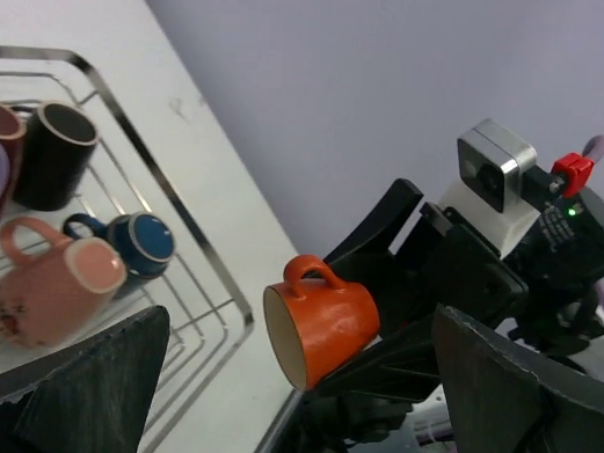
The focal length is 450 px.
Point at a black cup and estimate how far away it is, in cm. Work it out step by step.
Pixel: (62, 138)
Edges: (28, 208), (73, 108)
Apparent span = sqrt((73 - 28)**2 + (208 - 108)**2) = 110 px
Physical span ~ 9.5 cm
Depth = focal length * physical span / apparent span = 450 * 9.5 / 110 = 38.9 cm
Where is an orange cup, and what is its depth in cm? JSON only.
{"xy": [321, 321], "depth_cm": 24.1}
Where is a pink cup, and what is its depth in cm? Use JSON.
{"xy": [53, 290], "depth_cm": 30.8}
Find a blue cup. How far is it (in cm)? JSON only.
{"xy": [139, 236], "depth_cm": 38.2}
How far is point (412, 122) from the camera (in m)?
0.744
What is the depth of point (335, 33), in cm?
73.4
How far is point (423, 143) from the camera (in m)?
0.750
